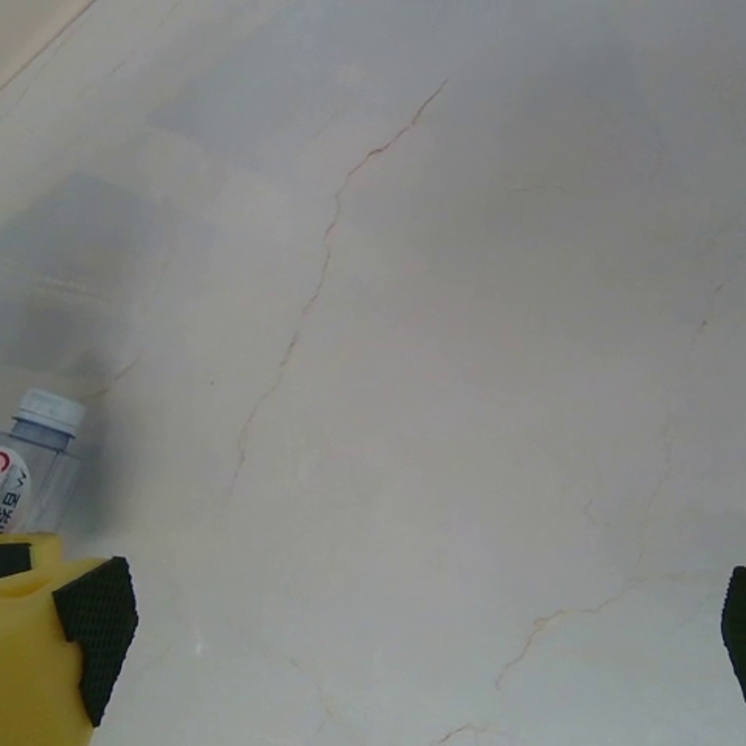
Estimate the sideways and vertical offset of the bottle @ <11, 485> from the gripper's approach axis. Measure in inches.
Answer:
8.8 left, then 5.0 down
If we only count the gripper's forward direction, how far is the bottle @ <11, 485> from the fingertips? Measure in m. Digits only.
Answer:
0.192
